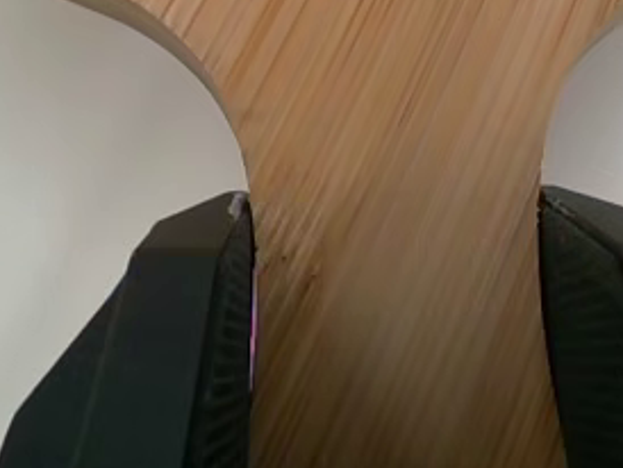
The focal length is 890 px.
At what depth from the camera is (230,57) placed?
10.2 cm

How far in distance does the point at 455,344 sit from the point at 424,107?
1.01 inches

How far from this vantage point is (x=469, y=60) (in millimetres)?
99

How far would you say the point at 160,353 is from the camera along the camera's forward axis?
0.07 meters

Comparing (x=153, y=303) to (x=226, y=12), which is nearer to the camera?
(x=153, y=303)

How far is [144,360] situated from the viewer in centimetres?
6.8

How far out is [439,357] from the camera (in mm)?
92

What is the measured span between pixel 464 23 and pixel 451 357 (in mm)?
38

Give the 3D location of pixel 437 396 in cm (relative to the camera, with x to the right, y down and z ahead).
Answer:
(1.3, 1.6, 9.1)

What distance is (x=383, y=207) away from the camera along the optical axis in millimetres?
95

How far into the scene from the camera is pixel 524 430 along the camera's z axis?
90 millimetres

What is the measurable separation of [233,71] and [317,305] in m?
0.03

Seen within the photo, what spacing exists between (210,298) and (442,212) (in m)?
0.03

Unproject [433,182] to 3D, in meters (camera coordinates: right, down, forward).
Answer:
(0.013, -0.006, 0.096)

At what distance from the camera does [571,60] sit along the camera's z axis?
0.10 metres

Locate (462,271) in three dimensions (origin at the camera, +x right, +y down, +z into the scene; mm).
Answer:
(16, 4, 94)

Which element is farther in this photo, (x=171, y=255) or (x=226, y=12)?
(x=226, y=12)

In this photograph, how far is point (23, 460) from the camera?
64 mm

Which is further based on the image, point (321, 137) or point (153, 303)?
point (321, 137)
